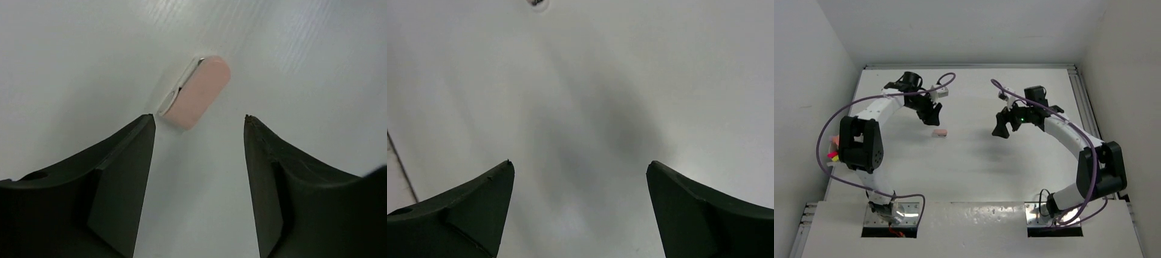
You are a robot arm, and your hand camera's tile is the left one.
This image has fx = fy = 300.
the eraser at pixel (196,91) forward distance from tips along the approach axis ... 0.08 metres
